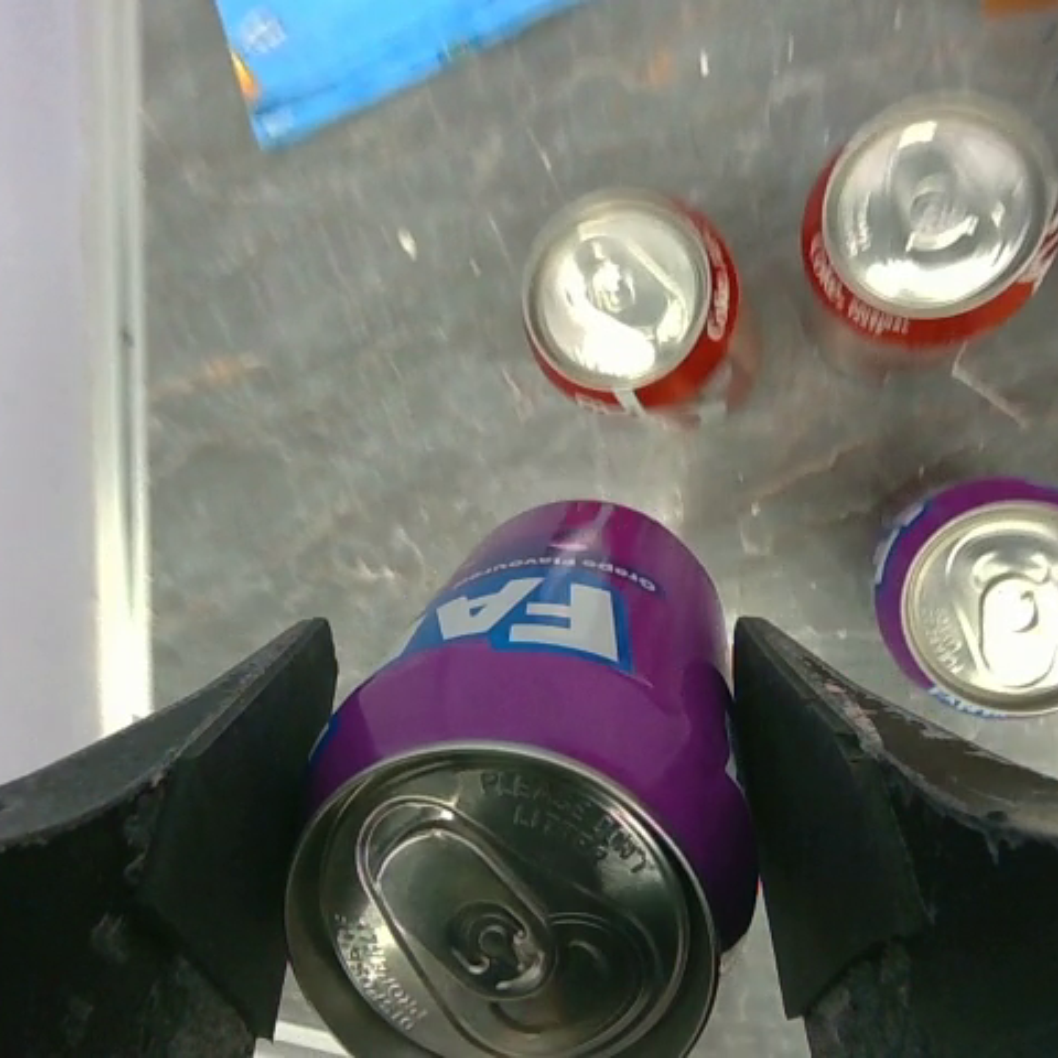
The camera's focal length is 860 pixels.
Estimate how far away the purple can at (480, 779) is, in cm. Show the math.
True size ≈ 5.4 cm
Edge pixels: (309, 779), (735, 779)
Size in pixels = 735 - 309 = 426 px
Depth = focal length × true size / size in pixels = 860 × 5.4 / 426 = 10.9 cm
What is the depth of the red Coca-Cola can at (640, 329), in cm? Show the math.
True size ≈ 6.0 cm
Edge pixels: (626, 413), (663, 198)
Size in pixels = √((663 - 626)² + (413 - 198)²) = 218 px
Depth = focal length × true size / size in pixels = 860 × 6.0 / 218 = 23.7 cm
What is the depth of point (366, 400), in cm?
39.4
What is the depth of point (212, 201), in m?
0.414
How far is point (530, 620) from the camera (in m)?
0.119
